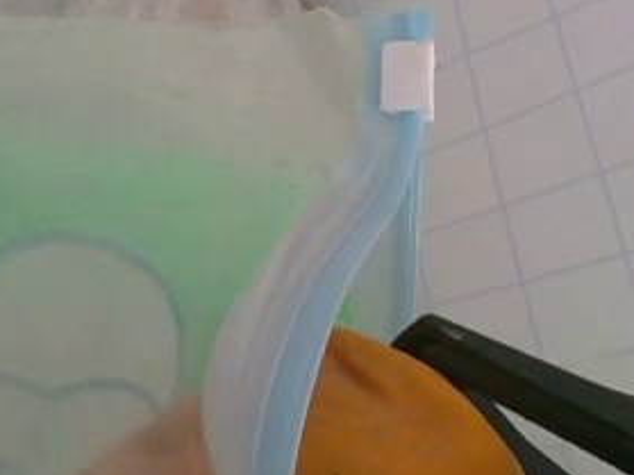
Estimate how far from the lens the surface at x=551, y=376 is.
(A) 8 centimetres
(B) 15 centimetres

(B) 15 centimetres

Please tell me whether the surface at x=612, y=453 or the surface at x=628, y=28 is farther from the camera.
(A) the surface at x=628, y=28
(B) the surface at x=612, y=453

(A) the surface at x=628, y=28

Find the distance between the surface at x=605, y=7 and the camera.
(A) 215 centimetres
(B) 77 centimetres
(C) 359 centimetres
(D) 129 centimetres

(B) 77 centimetres

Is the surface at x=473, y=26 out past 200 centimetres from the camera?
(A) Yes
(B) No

(B) No

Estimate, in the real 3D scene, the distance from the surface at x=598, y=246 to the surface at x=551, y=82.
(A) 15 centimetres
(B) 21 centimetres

(A) 15 centimetres

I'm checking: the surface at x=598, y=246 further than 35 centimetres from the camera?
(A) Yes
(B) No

(A) Yes

